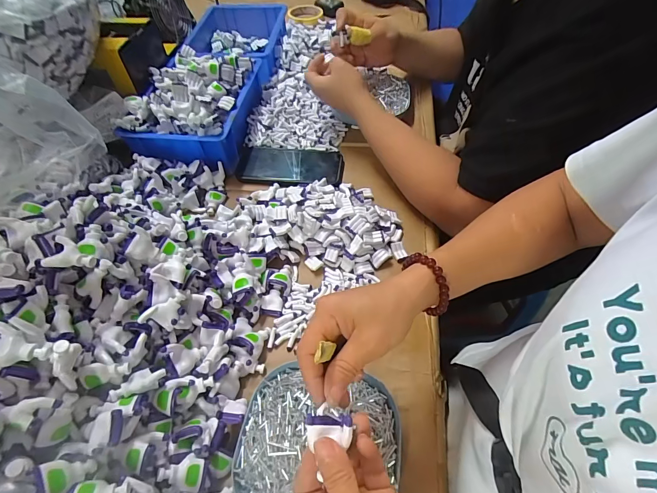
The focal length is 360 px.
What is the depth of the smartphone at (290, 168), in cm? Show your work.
Edge pixels: (238, 164), (343, 170)
Actual size parallel to the image plane ≈ 16.6 cm
Apparent size = √((343 - 238)² + (170 - 164)²) = 105 px
Depth = focal length × actual size / apparent size = 360 × 16.6 / 105 = 56.9 cm
